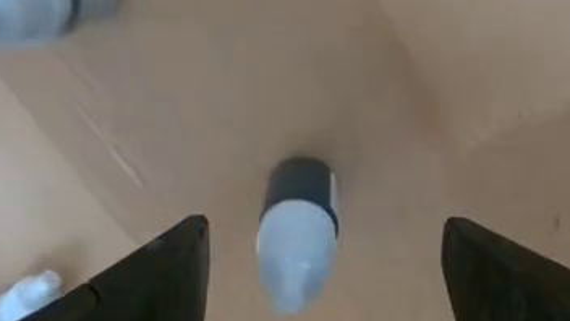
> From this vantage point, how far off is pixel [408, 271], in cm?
14.8 centimetres.
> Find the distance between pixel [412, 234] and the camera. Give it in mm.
143 millimetres.
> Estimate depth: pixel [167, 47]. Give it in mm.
127 millimetres.
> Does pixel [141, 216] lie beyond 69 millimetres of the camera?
Yep.
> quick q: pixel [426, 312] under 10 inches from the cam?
Yep.
